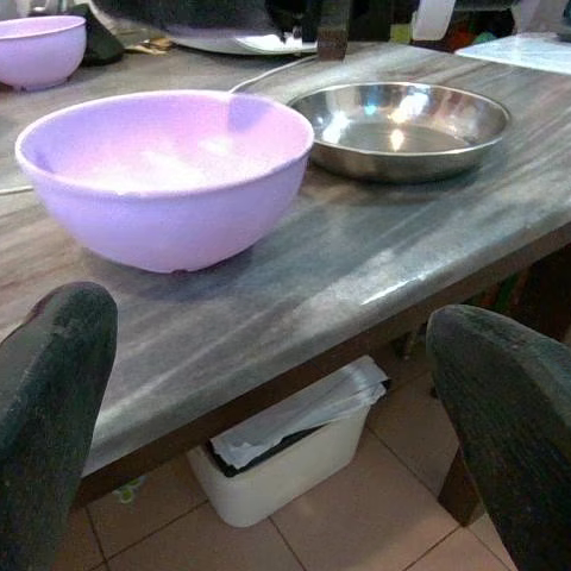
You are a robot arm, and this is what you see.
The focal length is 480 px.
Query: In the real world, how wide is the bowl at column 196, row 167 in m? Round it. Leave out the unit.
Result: 0.12
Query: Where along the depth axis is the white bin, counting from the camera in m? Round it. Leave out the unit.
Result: 0.81
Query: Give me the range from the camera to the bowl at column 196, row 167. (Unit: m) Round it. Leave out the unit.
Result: 0.30
